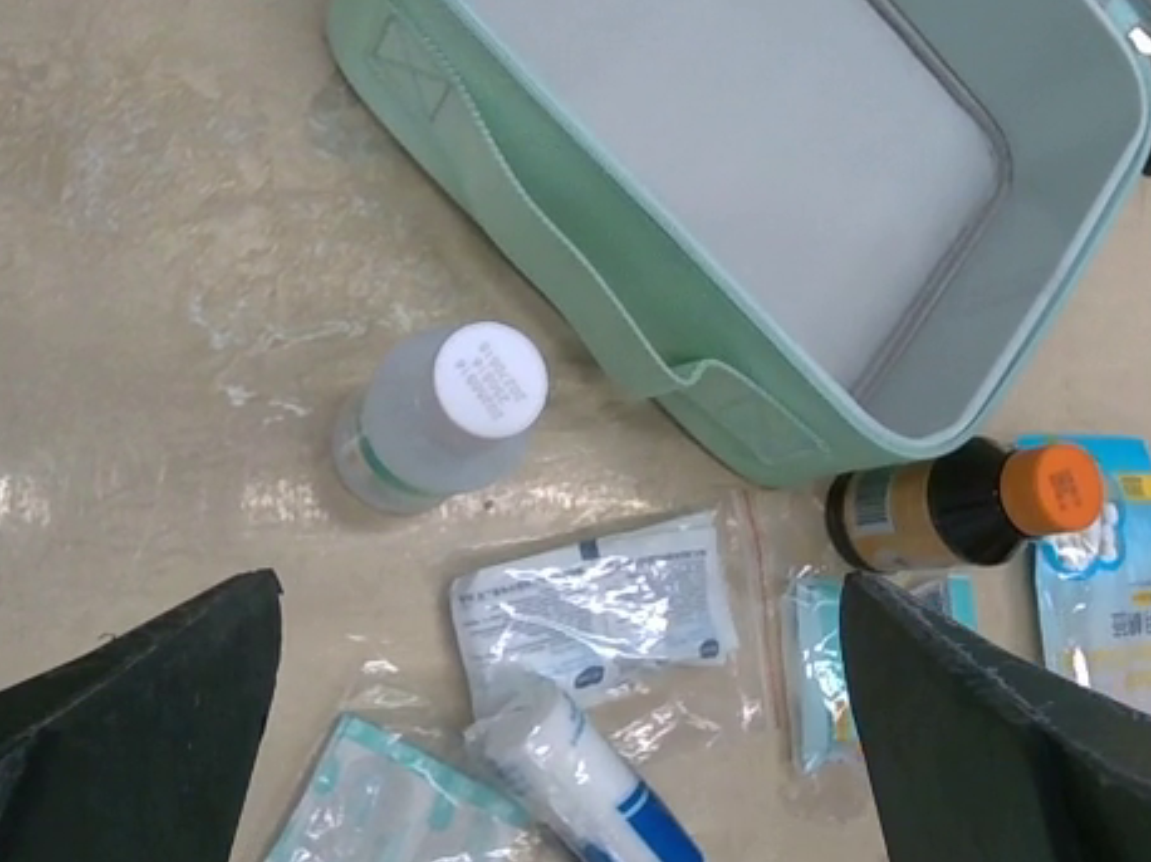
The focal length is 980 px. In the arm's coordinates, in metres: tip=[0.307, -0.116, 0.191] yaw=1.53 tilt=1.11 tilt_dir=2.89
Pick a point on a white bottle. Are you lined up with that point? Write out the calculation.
White bottle: pixel (441, 420)
Spot straight below the gripper: (362, 622)
Offset right in the picture ≈ 0.000 m
Offset up in the picture ≈ 0.044 m
Picture right, in the arm's axes = (cos(yaw), sin(yaw)) = (cos(1.53), sin(1.53)) = (0.041, 0.999)
Picture up, in the arm's axes = (-sin(yaw), cos(yaw)) = (-0.999, 0.041)
Move = offset right × picture right + offset up × picture up = 0.000 × (0.041, 0.999) + 0.044 × (-0.999, 0.041) = (-0.044, 0.002) m
New position = tip + move = (0.307, -0.116) + (-0.044, 0.002) = (0.263, -0.114) m
Length of the move = √((-0.044)² + 0.002²) = 0.044 m
Lined up (within 0.02 m)? 0.044 ≥ 0.02, so no
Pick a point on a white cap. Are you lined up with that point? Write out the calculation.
White cap: pixel (491, 380)
Spot straight below the gripper: (362, 622)
Offset right in the picture ≈ 0.011 m
Offset up in the picture ≈ 0.054 m
Picture right, in the arm's axes = (cos(yaw), sin(yaw)) = (cos(1.53), sin(1.53)) = (0.041, 0.999)
Picture up, in the arm's axes = (-sin(yaw), cos(yaw)) = (-0.999, 0.041)
Move = offset right × picture right + offset up × picture up = 0.011 × (0.041, 0.999) + 0.054 × (-0.999, 0.041) = (-0.053, 0.013) m
New position = tip + move = (0.307, -0.116) + (-0.053, 0.013) = (0.254, -0.103) m
Length of the move = √((-0.053)² + 0.013²) = 0.055 m
Lined up (within 0.02 m)? 0.055 ≥ 0.02, so no
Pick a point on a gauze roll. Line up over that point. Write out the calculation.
Gauze roll: pixel (541, 745)
Spot straight below the gripper: (362, 622)
Offset right in the picture ≈ 0.047 m
Offset up in the picture ≈ -0.035 m
Picture right, in the arm's axes = (cos(yaw), sin(yaw)) = (cos(1.53), sin(1.53)) = (0.041, 0.999)
Picture up, in the arm's axes = (-sin(yaw), cos(yaw)) = (-0.999, 0.041)
Move = offset right × picture right + offset up × picture up = 0.047 × (0.041, 0.999) + (-0.035) × (-0.999, 0.041) = (0.037, 0.046) m
New position = tip + move = (0.307, -0.116) + (0.037, 0.046) = (0.344, -0.070) m
Length of the move = √(0.037² + 0.046²) = 0.059 m
Already lined up (within 0.02 m)? 0.059 ≥ 0.02, so no
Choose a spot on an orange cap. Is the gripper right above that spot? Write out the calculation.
Orange cap: pixel (1051, 488)
Spot straight below the gripper: (362, 622)
Offset right in the picture ≈ 0.192 m
Offset up in the picture ≈ 0.040 m
Picture right, in the arm's axes = (cos(yaw), sin(yaw)) = (cos(1.53), sin(1.53)) = (0.041, 0.999)
Picture up, in the arm's axes = (-sin(yaw), cos(yaw)) = (-0.999, 0.041)
Move = offset right × picture right + offset up × picture up = 0.192 × (0.041, 0.999) + 0.040 × (-0.999, 0.041) = (-0.032, 0.193) m
New position = tip + move = (0.307, -0.116) + (-0.032, 0.193) = (0.275, 0.077) m
Length of the move = √((-0.032)² + 0.193²) = 0.196 m
Lined up (within 0.02 m)? 0.196 ≥ 0.02, so no
